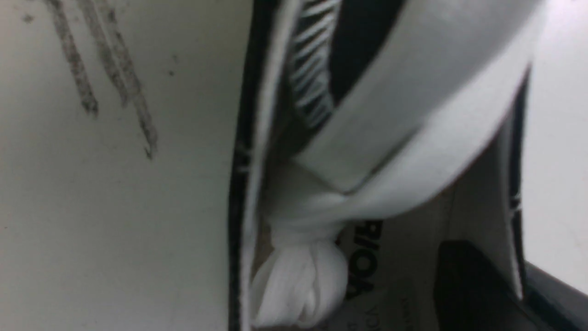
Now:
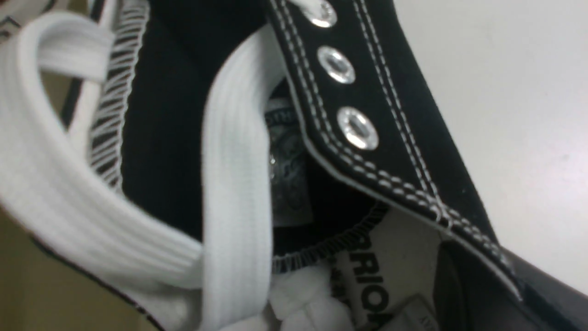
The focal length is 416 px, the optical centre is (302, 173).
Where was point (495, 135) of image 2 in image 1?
out of view
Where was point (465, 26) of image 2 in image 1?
out of view
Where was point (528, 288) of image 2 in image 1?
on the gripper
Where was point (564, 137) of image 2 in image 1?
out of view
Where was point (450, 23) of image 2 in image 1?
out of view
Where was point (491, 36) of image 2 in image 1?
out of view
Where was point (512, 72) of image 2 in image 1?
out of view
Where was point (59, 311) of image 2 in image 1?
out of view
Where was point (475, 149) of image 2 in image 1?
out of view
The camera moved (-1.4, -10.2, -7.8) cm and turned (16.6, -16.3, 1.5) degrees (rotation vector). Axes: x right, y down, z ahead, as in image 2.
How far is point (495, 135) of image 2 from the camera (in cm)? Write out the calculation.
Same point in image 1: out of view, so can't triangulate
Depth by eye: about 25.0 cm
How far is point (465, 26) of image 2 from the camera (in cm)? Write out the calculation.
Same point in image 1: out of view, so can't triangulate
Depth by eye: about 26.6 cm
